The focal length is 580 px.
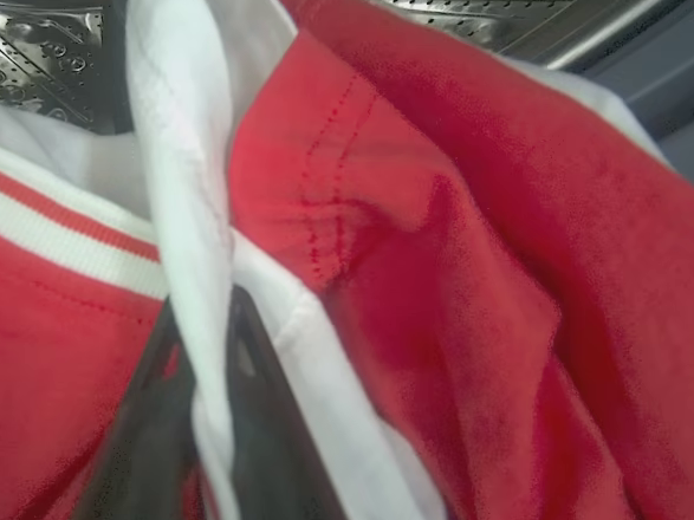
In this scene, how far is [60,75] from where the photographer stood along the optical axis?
30.0 cm

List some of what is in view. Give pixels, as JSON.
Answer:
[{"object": "clothes", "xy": [454, 292]}]

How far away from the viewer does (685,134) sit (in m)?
0.125

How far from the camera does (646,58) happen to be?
131 millimetres

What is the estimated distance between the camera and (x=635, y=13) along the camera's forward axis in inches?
5.29
